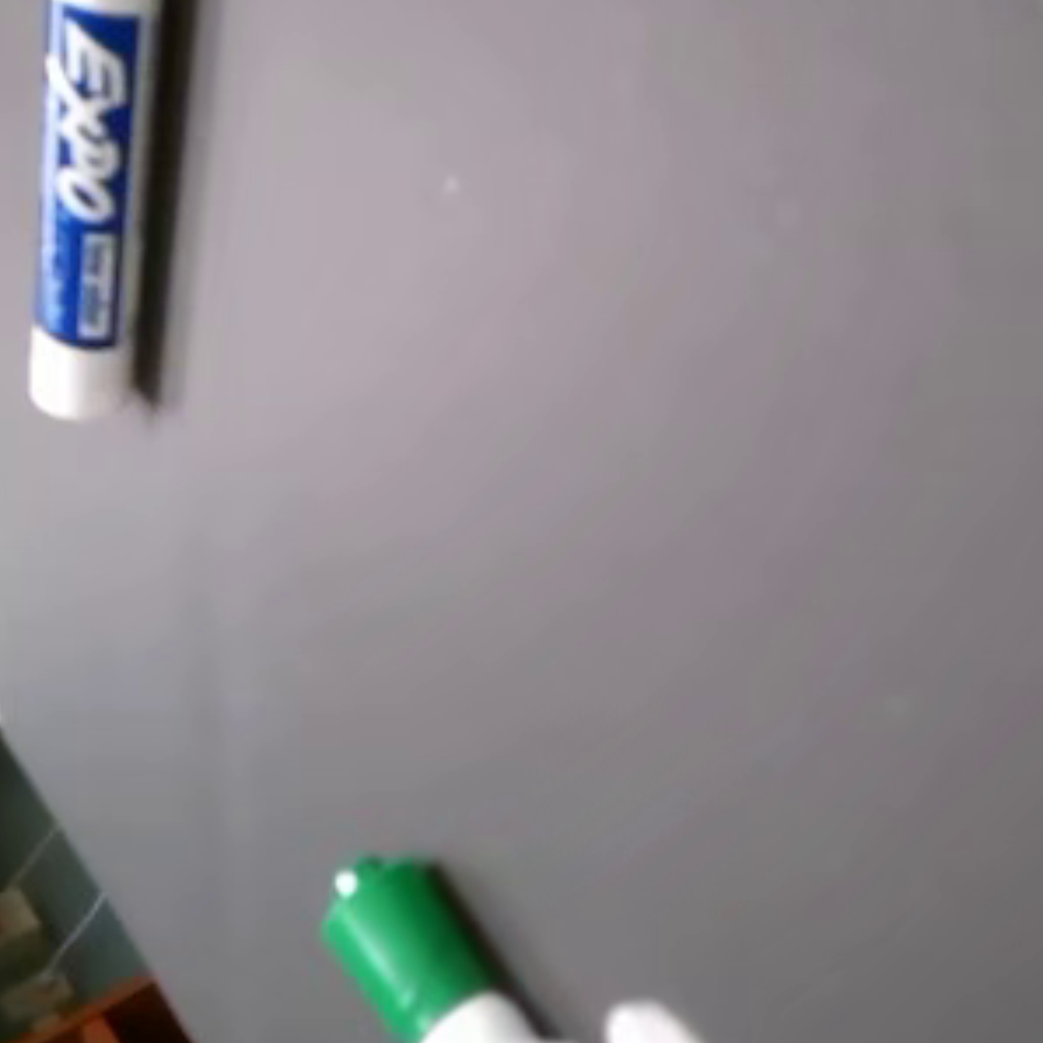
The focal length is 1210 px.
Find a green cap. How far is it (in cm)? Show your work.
Position in the image: (393, 946)
Opposite edges: (356, 862), (451, 1014)
Span in the image = sqrt((451 - 356)**2 + (1014 - 862)**2) = 179 px
True span ~ 2.6 cm
Distance from the camera = focal length * true span / span in the image = 1210 * 2.6 / 179 = 17.6 cm
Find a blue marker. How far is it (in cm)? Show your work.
Position in the image: (96, 103)
Opposite edges: (46, 57), (158, 61)
Span in the image = sqrt((158 - 46)**2 + (61 - 57)**2) = 112 px
True span ~ 1.7 cm
Distance from the camera = focal length * true span / span in the image = 1210 * 1.7 / 112 = 18.4 cm
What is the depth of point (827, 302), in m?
0.108
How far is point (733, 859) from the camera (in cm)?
13.7
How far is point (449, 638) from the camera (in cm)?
17.3
